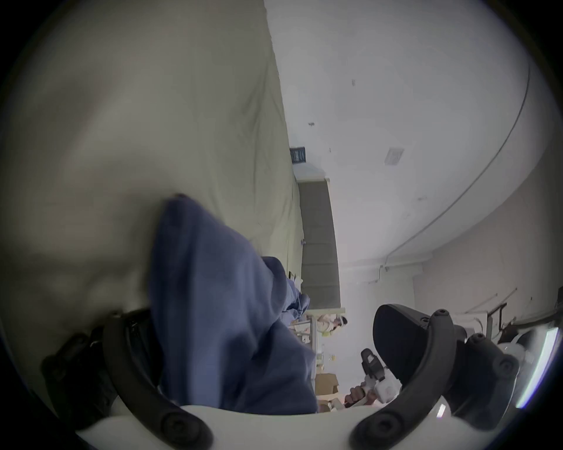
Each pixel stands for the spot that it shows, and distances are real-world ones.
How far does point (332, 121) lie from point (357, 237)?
2.23 metres

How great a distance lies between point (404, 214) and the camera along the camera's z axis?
1.98 metres

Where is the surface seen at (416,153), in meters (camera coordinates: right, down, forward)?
(1.230, -0.657, 1.094)

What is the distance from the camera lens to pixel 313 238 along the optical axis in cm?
128.3

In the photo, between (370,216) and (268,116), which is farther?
(370,216)

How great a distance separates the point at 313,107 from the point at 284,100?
7.79 inches

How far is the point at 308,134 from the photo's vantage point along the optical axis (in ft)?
3.68

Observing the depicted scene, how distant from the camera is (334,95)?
2.673 ft

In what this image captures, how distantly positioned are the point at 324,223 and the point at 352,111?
0.90m

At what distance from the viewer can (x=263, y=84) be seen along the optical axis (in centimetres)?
32.7

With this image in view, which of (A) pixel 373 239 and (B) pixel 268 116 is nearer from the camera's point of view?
(B) pixel 268 116

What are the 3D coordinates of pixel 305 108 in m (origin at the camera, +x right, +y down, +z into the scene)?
(0.158, -0.781, 0.928)

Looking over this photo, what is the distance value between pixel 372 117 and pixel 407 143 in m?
0.45

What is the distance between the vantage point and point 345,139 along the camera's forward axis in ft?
3.67

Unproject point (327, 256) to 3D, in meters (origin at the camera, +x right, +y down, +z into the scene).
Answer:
(0.348, 0.234, 1.207)

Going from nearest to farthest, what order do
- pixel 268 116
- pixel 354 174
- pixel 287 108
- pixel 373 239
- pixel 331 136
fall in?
pixel 268 116
pixel 287 108
pixel 331 136
pixel 354 174
pixel 373 239

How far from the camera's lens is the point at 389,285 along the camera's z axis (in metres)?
3.40

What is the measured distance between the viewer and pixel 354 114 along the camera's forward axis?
3.021 feet

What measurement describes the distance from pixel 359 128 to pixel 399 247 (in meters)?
2.90

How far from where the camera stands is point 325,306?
1.02 m

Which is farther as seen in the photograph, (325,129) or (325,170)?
(325,170)

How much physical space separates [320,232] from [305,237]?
0.13 m

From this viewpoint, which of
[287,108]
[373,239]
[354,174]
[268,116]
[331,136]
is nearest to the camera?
[268,116]
